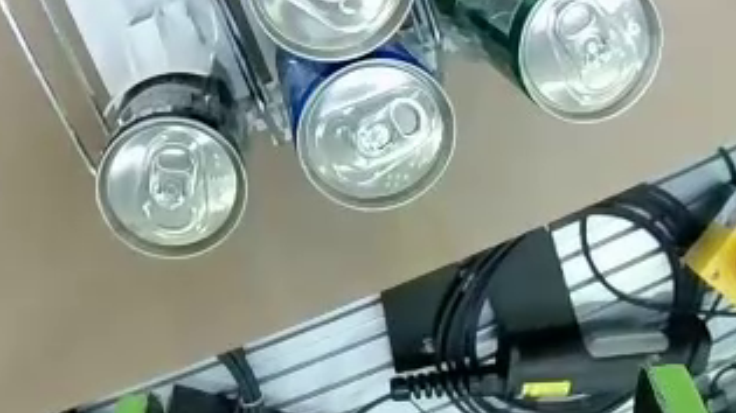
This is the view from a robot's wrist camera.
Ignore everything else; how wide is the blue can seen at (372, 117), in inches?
About 2 inches.
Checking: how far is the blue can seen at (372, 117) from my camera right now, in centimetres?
About 26 centimetres.
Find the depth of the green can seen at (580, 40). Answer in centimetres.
About 26 centimetres.
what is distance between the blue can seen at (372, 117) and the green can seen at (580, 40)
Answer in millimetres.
About 72 millimetres.
